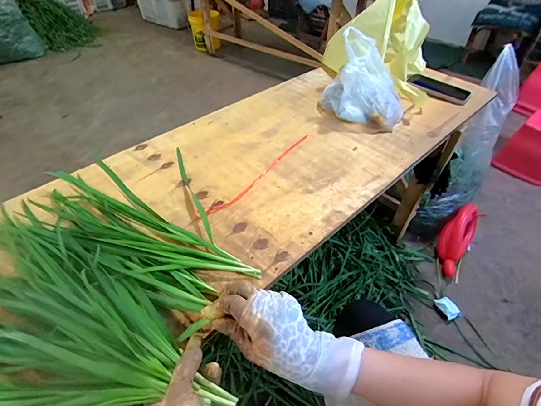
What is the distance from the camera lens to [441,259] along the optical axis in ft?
3.93

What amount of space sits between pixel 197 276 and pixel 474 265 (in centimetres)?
115.2

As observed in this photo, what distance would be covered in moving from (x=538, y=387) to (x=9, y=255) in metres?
0.69

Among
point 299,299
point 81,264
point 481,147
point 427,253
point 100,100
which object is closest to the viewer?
point 81,264

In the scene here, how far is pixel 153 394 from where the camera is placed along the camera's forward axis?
0.32 meters

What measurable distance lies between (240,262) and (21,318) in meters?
0.29

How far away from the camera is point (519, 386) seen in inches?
13.04

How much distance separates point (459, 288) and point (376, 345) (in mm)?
807

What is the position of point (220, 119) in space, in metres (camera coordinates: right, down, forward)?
(-0.124, -0.206, 0.789)

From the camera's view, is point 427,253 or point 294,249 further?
point 427,253

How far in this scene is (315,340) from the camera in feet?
1.16

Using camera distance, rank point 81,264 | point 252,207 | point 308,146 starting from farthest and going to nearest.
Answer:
point 308,146 → point 252,207 → point 81,264

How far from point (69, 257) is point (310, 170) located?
44.4cm

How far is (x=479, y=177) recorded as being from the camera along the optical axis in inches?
50.82

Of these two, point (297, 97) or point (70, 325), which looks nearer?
point (70, 325)

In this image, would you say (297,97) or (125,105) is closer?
(297,97)

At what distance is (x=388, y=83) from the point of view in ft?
2.51

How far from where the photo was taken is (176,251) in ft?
1.58

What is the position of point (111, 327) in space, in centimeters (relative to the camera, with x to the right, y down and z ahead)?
(-18.5, 14.5, 36.4)

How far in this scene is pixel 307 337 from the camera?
0.35 metres

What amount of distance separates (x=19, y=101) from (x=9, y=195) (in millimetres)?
924

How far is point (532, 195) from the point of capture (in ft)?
4.79

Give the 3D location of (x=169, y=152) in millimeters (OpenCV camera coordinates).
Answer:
(-220, -109, 693)
